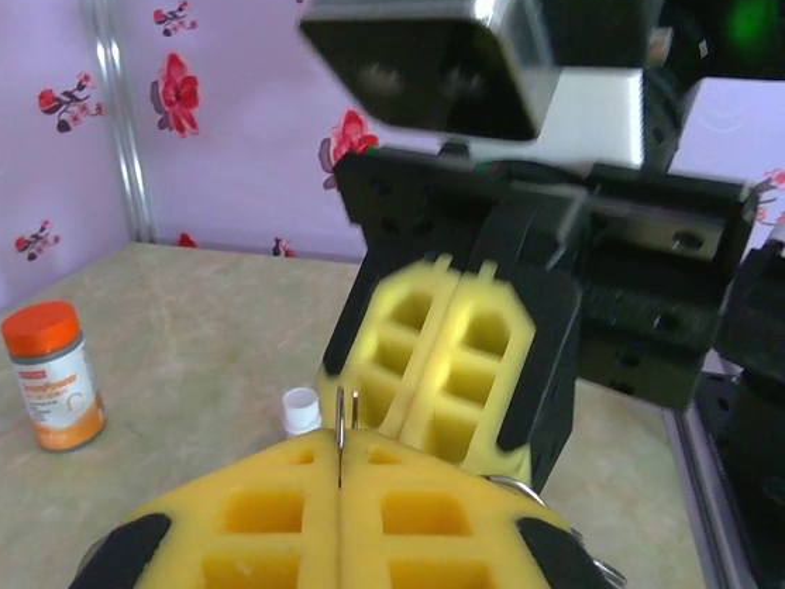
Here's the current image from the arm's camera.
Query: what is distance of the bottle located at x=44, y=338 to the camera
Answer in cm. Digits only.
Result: 40
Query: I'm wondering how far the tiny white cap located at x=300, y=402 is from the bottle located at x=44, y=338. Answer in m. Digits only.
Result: 0.19
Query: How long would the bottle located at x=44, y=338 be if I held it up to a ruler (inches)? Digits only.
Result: 5
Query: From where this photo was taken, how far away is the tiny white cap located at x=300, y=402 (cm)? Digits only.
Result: 39
